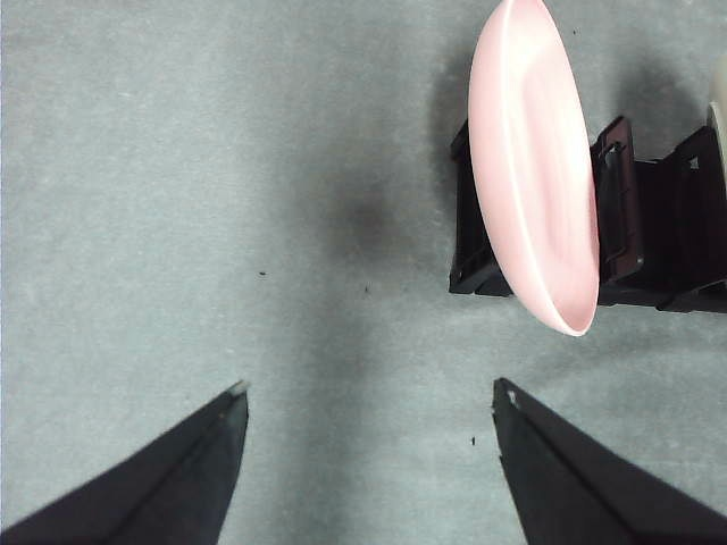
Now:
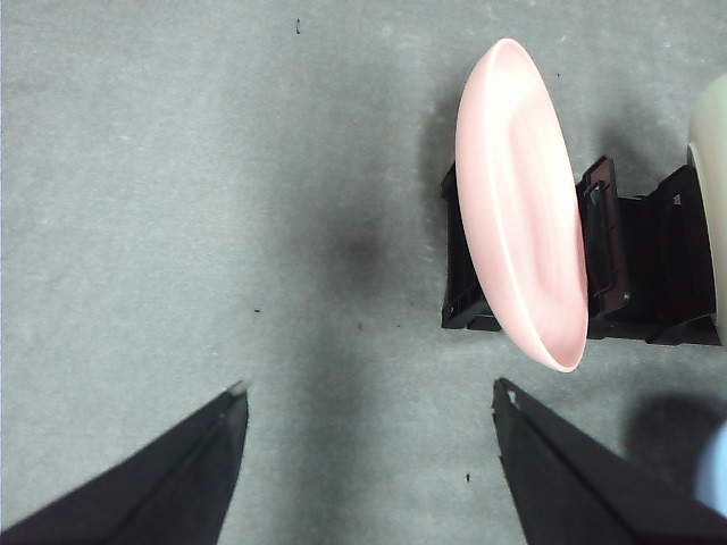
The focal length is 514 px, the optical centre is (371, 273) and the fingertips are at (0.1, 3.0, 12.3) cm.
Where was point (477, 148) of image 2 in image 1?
[490, 110]
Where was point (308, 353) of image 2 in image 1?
[314, 316]
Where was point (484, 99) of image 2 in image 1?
[499, 58]
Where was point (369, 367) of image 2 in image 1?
[376, 331]
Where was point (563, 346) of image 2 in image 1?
[574, 310]
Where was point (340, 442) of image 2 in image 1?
[346, 404]
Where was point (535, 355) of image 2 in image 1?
[545, 319]
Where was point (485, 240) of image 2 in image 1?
[497, 203]
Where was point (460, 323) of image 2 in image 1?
[468, 287]
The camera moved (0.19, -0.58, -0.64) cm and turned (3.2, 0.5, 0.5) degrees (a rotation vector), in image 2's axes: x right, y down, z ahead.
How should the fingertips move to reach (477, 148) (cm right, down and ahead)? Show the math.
In image 1: (490, 110)
Lens distortion: small
With the camera's turn undone = (490, 110) rotated by (-3.2, -0.5, -0.5) degrees = (482, 140)
Disparity in y = 140 - 148 = -8 px, too small to triangulate
Depth by eye ≈ 24.7 cm
Right of the camera = (x - centre x) * depth / focal length = (477 - 371) * 24.7 / 514 = 5.1 cm
Down from the camera = (y - centre y) * depth / focal length = (148 - 273) * 24.7 / 514 = -6.0 cm
From the fingertips = (right, down, depth) - fingertips = (5.1, -6.0, 24.7) - (0.1, 3.0, 12.3) = (5.0, -9.0, 12.4) cm
Between the fingers? no
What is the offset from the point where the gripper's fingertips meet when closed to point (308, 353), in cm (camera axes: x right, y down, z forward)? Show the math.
In image 1: (314, 316)
Lens distortion: small
With the camera's turn undone = (314, 316) rotated by (-3.2, -0.5, -0.5) degrees = (310, 346)
Disparity in y = 346 - 353 = -7 px, too small to triangulate
Depth by eye ≈ 35.8 cm
Right of the camera = (x - centre x) * depth / focal length = (308 - 371) * 35.8 / 514 = -4.4 cm
Down from the camera = (y - centre y) * depth / focal length = (353 - 273) * 35.8 / 514 = 5.6 cm
From the fingertips = (right, down, depth) - fingertips = (-4.4, 5.6, 35.8) - (0.1, 3.0, 12.3) = (-4.5, 2.6, 23.5) cm
Between the fingers? no
